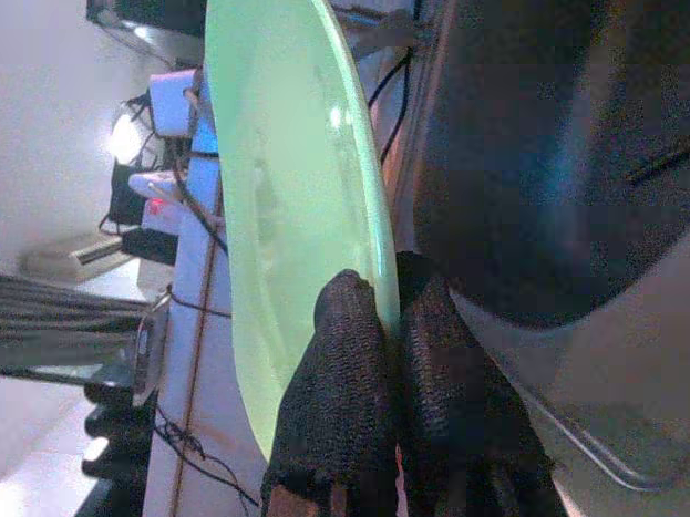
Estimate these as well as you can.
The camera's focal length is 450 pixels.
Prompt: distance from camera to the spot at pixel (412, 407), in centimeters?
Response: 6.4 cm

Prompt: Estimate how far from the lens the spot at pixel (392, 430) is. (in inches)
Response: 2.5 in

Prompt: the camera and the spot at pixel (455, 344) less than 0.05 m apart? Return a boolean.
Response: false

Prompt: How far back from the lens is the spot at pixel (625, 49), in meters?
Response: 0.414 m

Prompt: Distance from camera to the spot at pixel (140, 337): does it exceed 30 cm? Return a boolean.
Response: true

